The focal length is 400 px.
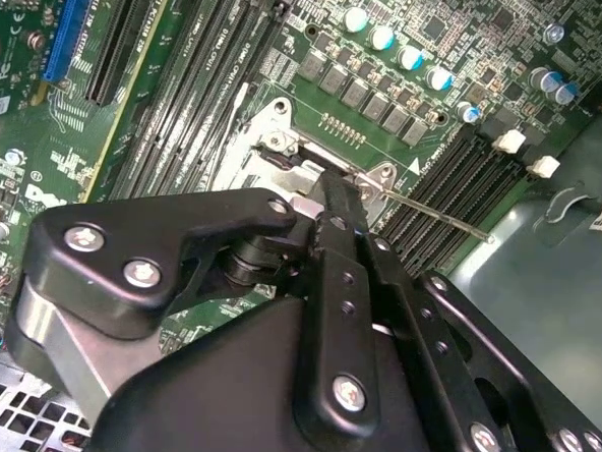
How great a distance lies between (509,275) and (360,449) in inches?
5.90

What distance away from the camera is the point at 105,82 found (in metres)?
0.161

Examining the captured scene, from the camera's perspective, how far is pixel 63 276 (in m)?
0.065

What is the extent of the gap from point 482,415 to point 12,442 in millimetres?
294

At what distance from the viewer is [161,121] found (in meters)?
0.176

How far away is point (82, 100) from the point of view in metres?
0.174

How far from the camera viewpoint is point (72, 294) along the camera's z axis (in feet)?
0.215

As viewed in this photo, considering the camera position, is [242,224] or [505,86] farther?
[505,86]

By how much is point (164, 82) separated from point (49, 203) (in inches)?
3.50

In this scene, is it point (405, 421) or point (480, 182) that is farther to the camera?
point (480, 182)

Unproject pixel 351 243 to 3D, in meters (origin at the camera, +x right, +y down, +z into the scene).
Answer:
(0.015, 0.005, 0.121)

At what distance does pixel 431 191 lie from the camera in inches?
7.53

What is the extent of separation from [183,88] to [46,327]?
12.4 cm

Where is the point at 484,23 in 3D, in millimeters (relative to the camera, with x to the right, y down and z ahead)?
(73, -81, 157)

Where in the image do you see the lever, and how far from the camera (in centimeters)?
(440, 218), 19.6 centimeters

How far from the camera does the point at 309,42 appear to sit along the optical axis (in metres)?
0.161

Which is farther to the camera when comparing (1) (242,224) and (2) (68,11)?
(2) (68,11)

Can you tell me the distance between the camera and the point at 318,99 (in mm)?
172
